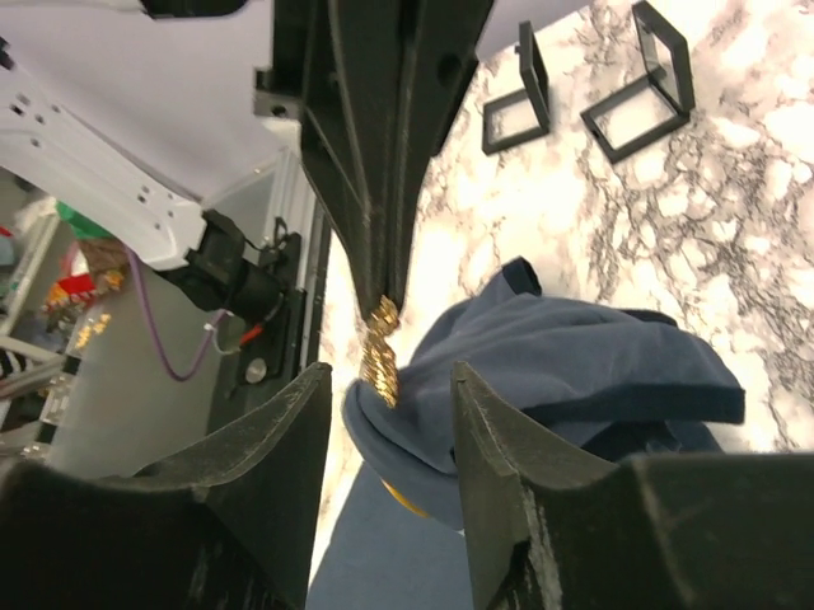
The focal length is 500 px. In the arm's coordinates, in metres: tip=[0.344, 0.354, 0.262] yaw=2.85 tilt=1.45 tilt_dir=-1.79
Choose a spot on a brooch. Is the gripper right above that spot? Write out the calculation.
Brooch: at (380, 348)
Spot straight below the gripper: (397, 378)
Offset right in the picture ~ -0.005 m
Offset up in the picture ~ 0.010 m
Picture right, in the arm's axes = (cos(yaw), sin(yaw)) = (cos(2.85), sin(2.85)) = (-0.958, 0.287)
Picture up, in the arm's axes = (-sin(yaw), cos(yaw)) = (-0.287, -0.958)
Move = offset right * picture right + offset up * picture up = -0.005 * (-0.958, 0.287) + 0.010 * (-0.287, -0.958) = (0.002, -0.011) m
Goal = tip + move = (0.344, 0.354) + (0.002, -0.011) = (0.346, 0.343) m
Length of the move = sqrt(0.002**2 + (-0.011)**2) = 0.011 m
Lined up (within 0.02 m)? 0.011 < 0.02, so yes
